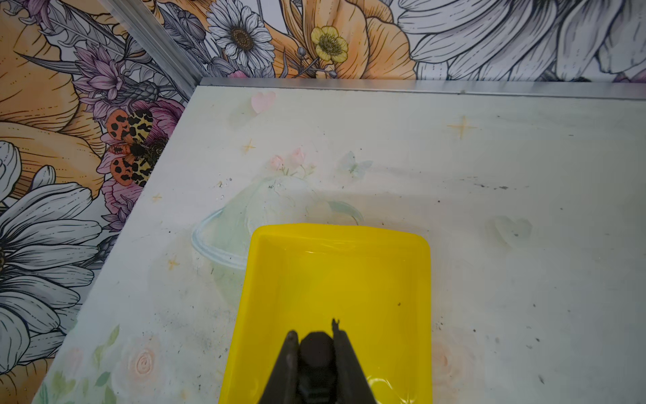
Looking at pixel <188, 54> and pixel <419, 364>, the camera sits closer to pixel <419, 364>.
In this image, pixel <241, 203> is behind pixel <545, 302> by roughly 5.6 in.
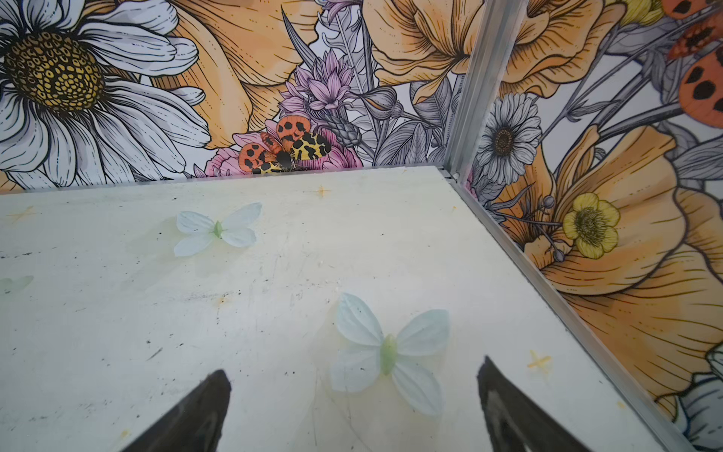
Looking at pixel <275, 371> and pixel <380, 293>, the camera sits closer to pixel <275, 371>.
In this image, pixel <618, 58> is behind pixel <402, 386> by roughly 1.8 in.
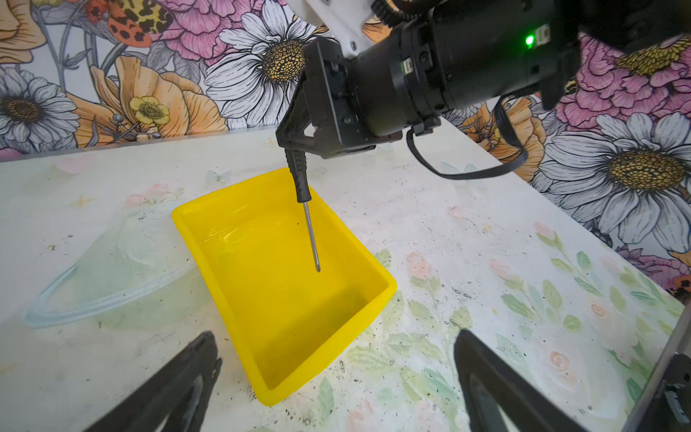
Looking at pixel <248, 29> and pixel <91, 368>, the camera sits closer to pixel <91, 368>.
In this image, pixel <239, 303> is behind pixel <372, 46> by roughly 6.1 in.
